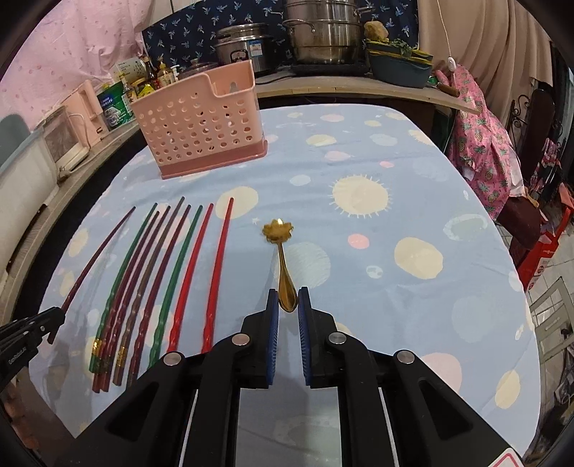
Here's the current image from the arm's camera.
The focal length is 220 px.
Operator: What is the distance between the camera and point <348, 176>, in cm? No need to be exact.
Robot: The camera is 25 cm from point <348, 176>.
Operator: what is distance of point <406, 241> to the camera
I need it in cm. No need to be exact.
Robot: I'd estimate 18 cm.
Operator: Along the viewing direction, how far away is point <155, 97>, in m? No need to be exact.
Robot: Maybe 0.22 m.
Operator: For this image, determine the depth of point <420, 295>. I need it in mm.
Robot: Estimated at 149 mm.
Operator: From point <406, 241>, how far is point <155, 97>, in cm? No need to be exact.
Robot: Somewhere around 35 cm.
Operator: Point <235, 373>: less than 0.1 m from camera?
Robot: yes
